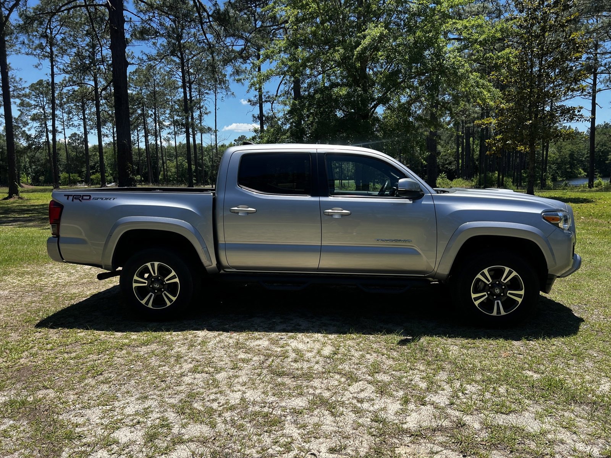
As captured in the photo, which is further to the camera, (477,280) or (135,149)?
(135,149)

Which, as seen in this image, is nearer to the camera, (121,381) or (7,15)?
(121,381)

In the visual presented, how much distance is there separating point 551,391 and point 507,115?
18.6 meters

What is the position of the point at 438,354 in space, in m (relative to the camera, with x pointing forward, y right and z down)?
(3.79, 1.25, 1.17)

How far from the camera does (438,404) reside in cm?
298

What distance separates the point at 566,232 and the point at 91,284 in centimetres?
660

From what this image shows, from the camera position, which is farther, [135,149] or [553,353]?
[135,149]

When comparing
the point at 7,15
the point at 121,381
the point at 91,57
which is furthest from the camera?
the point at 91,57

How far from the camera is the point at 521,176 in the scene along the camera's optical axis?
46000mm

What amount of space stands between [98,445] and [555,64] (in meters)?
21.0

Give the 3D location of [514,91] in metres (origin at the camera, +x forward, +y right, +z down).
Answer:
(18.78, 9.67, -6.35)

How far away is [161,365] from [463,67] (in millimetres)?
14696

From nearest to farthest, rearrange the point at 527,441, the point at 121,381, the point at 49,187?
1. the point at 527,441
2. the point at 121,381
3. the point at 49,187

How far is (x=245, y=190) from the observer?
15.1 ft

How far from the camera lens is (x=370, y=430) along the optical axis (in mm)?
2672

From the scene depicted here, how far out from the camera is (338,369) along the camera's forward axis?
11.6ft

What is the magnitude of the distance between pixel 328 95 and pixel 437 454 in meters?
14.2

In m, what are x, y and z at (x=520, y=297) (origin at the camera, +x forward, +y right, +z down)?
(4.33, 2.29, 0.73)

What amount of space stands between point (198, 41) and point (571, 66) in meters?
15.9

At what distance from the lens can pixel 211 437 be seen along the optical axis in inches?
103

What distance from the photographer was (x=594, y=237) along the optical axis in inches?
392

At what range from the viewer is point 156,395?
311 centimetres

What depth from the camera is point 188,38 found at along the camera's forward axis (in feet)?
49.3
